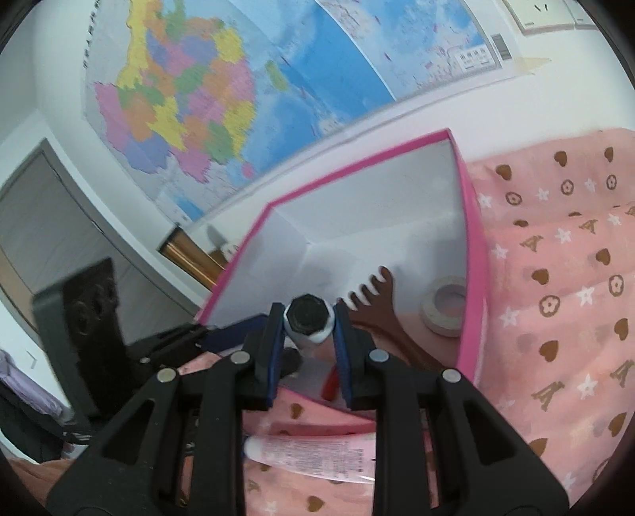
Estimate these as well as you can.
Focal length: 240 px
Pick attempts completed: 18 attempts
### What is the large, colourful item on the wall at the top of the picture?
It is a map with regions shown in various colours.

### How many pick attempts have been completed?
A total of 18 attempts have been completed.

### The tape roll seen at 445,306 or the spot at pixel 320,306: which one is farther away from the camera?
the tape roll seen at 445,306

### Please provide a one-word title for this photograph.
Gripping

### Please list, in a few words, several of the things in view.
Map, box, patterned cloth, tape roll, gripper

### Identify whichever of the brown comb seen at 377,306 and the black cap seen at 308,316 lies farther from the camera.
the brown comb

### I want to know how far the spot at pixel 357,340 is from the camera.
0.087 meters

